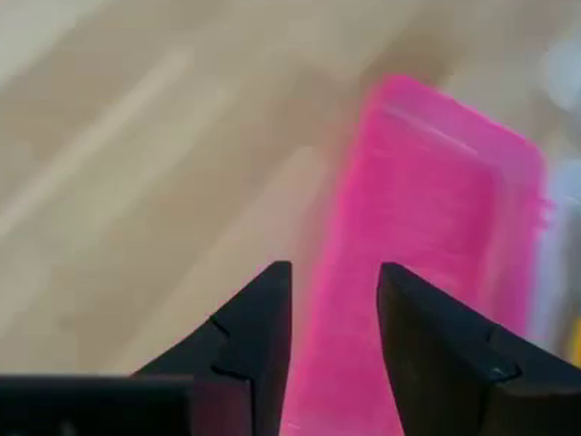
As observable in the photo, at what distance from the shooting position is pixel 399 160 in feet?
1.025

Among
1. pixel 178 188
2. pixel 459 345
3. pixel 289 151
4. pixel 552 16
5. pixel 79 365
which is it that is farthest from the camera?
pixel 552 16

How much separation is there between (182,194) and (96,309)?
0.248 ft

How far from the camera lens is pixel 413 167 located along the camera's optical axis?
31.5cm

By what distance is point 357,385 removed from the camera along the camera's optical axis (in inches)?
11.07

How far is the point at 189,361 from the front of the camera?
6.3cm

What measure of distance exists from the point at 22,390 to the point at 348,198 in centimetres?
27.1

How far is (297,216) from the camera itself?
289mm

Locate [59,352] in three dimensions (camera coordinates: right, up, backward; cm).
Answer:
(-11.5, -6.7, -24.1)

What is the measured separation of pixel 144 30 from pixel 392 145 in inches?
6.66

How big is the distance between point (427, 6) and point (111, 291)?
0.947 feet

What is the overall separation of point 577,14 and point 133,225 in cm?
38.8

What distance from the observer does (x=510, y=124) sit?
348mm

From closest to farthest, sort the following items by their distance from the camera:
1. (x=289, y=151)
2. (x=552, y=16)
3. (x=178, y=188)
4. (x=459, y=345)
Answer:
(x=459, y=345) < (x=178, y=188) < (x=289, y=151) < (x=552, y=16)

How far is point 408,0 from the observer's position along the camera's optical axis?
339 millimetres

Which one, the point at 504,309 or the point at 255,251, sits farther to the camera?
the point at 504,309

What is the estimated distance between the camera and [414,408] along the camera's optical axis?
8.3cm

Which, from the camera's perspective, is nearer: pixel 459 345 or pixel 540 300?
pixel 459 345

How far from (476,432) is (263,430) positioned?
0.097 ft

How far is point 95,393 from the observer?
3.5 cm

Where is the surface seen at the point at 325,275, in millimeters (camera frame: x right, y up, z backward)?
(21, -34, -287)

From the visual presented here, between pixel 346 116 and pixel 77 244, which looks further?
pixel 346 116

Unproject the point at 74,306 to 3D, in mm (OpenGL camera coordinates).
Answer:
(-110, -45, -246)
